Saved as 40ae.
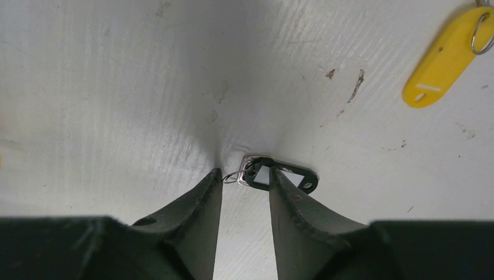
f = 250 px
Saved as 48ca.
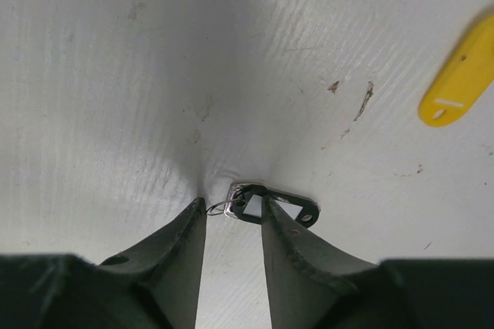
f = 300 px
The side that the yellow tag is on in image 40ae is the right.
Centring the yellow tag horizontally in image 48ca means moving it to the left.
